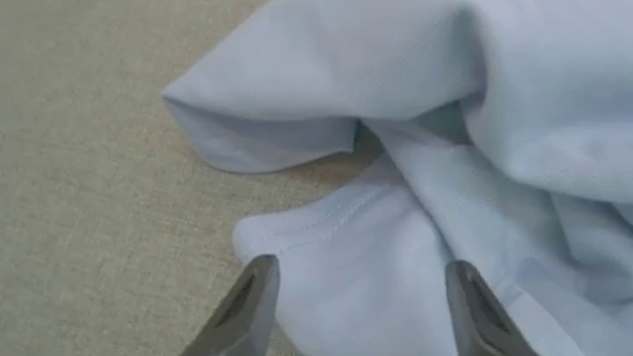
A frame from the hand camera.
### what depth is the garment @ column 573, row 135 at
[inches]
About 4.8 inches.

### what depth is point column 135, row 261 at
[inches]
About 6.7 inches.

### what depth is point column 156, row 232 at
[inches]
About 6.9 inches.

